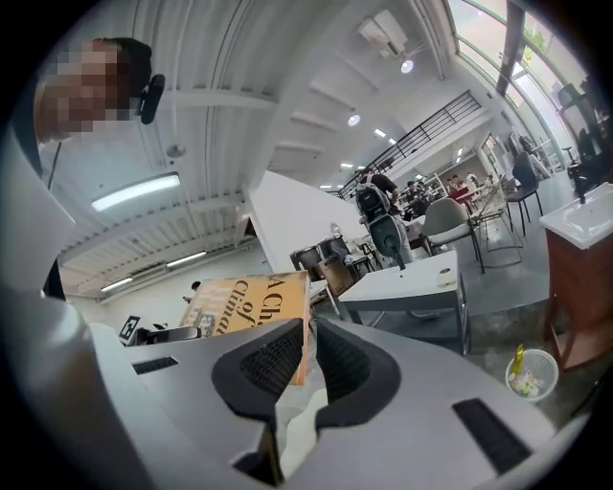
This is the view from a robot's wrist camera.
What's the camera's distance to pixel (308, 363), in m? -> 1.530 metres, roughly.
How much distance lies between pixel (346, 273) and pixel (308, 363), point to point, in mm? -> Somewhere around 1740 millimetres.
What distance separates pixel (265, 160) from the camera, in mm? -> I'd say 1927 millimetres.
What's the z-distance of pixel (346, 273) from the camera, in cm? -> 280.4 centimetres, roughly.
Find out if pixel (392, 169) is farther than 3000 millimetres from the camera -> Yes.
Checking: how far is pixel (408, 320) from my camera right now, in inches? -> Roughly 34.8 inches.
